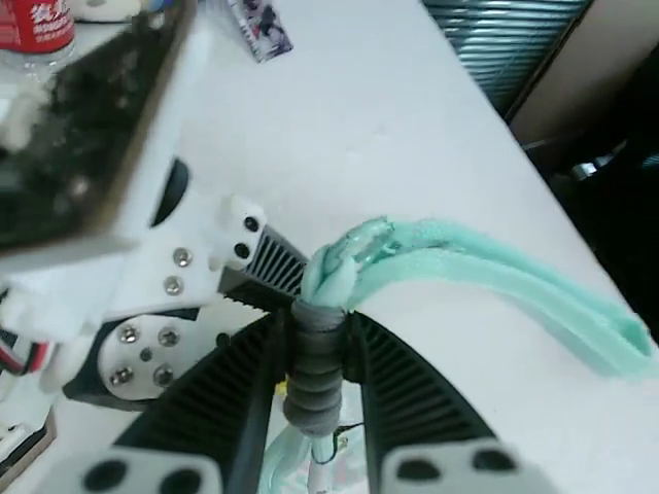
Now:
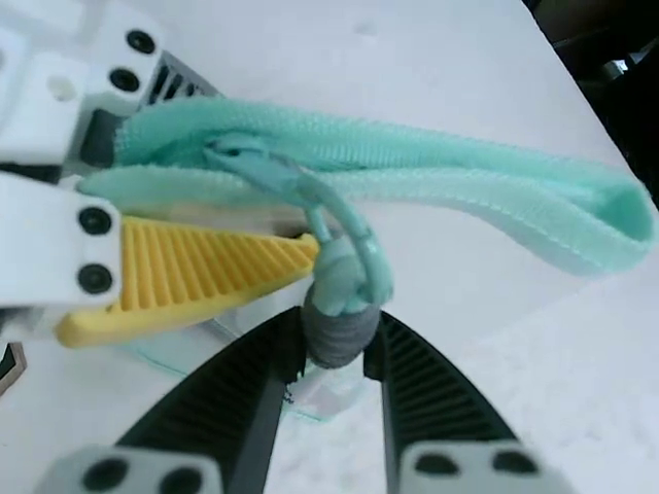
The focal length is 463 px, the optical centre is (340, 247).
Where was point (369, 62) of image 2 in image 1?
[364, 170]
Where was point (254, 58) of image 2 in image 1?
[268, 167]
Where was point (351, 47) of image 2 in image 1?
[349, 158]
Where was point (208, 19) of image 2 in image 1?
[231, 135]
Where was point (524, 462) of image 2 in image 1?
on the gripper
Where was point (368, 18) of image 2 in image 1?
[364, 134]
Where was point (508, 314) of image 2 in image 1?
[490, 395]
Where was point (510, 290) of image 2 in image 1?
[492, 373]
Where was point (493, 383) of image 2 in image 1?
hidden
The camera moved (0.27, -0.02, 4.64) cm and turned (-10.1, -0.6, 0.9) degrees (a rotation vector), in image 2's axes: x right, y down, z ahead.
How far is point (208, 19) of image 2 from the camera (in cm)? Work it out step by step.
Same point in image 1: (231, 135)
Lens distortion: small
Without the rotation = (231, 135) rotated by (10.1, 0.6, -0.9) degrees = (227, 46)
Shift in y = 46 - 19 = 27 px
Pixels from centre = 46 - 247 = -201 px
Depth = (focal length · move down - pixels from centre · move ahead) / shift = (463 · (-0.02) - (-201) · 4.64) / 27 = (-9.26 - (-932.64)) / 27 = 923.38 / 27 = 34.2 cm
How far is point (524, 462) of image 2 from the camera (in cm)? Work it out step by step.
Same point in image 1: it moves with the camera, so can't triangulate
Depth ≈ 7.5 cm
